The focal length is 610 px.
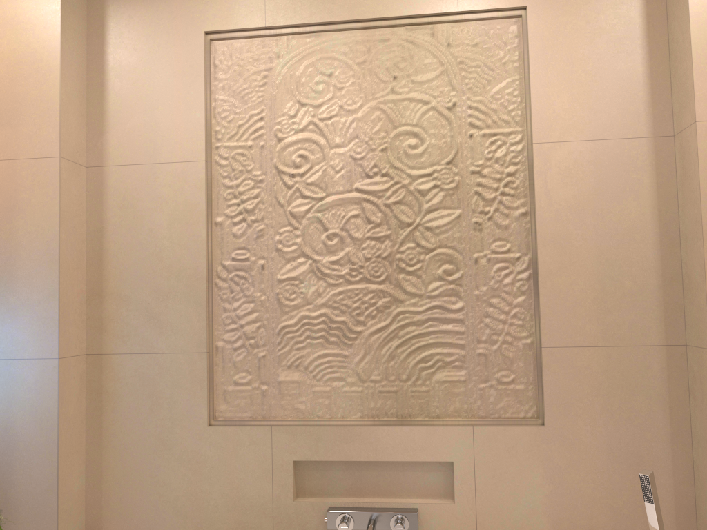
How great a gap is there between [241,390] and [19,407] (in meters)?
0.68

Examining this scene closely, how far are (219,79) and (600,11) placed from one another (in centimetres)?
126

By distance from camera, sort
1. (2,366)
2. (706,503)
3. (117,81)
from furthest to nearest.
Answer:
1. (117,81)
2. (2,366)
3. (706,503)

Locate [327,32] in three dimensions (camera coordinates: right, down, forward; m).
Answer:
(-0.09, -0.78, 2.06)

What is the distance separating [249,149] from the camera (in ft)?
6.78

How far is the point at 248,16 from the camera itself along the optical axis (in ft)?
6.78

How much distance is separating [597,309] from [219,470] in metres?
1.30

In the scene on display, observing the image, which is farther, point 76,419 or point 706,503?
point 76,419

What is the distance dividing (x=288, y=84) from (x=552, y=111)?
0.87 metres

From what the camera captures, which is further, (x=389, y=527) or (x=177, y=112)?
(x=177, y=112)

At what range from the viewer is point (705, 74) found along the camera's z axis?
174cm

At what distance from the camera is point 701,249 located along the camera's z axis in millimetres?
1720

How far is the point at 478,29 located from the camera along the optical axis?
2.00m

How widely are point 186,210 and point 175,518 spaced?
1012 millimetres

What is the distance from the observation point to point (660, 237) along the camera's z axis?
1.87 m

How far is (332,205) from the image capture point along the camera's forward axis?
2020 mm

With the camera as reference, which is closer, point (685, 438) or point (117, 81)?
point (685, 438)

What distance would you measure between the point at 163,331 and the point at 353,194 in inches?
30.7

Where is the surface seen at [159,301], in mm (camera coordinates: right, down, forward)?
(-646, 123, 2043)

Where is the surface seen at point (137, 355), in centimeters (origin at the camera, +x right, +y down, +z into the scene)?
(-72, 30, 204)

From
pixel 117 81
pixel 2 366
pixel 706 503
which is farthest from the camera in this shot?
pixel 117 81

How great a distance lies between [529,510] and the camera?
187cm

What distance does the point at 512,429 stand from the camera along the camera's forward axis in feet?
6.18
